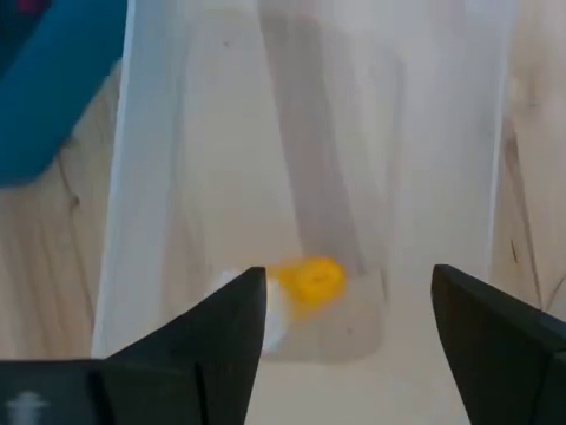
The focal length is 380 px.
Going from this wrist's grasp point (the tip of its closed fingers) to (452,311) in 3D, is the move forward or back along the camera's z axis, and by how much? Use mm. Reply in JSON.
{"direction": "back", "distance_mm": 22}

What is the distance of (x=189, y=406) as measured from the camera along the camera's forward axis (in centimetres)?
6.7

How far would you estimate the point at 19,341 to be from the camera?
17.1cm

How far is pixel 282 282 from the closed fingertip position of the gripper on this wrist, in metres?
0.075

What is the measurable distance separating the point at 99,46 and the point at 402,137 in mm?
146

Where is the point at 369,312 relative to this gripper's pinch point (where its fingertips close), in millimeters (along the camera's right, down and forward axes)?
(28, 33, 88)

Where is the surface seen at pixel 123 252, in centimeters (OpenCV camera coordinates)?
(-7.3, 1.8, 17.8)

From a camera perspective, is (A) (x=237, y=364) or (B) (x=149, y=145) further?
(B) (x=149, y=145)

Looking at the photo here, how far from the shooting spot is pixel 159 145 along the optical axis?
18.0 centimetres

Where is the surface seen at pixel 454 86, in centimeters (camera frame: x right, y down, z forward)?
(9.5, -7.0, 20.5)

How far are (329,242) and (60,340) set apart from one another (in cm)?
13.1

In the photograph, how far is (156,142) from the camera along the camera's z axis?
7.09 inches

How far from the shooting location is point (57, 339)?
173mm

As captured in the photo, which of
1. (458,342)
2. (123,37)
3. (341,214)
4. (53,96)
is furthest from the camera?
(341,214)

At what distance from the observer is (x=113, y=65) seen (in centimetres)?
17.5

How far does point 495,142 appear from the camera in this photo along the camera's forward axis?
0.213m

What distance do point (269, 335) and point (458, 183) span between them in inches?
5.15

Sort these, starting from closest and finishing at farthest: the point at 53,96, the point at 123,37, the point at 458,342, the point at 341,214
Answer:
the point at 458,342
the point at 53,96
the point at 123,37
the point at 341,214

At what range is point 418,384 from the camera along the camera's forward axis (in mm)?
203

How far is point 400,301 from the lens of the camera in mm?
199

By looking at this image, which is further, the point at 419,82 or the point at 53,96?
the point at 419,82

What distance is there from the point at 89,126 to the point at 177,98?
0.041 m

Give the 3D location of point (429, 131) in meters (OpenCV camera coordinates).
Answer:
(0.080, -0.044, 0.203)

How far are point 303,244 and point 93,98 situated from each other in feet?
0.386

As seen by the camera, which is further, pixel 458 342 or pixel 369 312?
pixel 369 312

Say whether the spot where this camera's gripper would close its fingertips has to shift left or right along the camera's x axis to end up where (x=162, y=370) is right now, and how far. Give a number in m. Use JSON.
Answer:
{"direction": "left", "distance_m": 0.035}

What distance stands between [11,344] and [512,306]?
194 millimetres
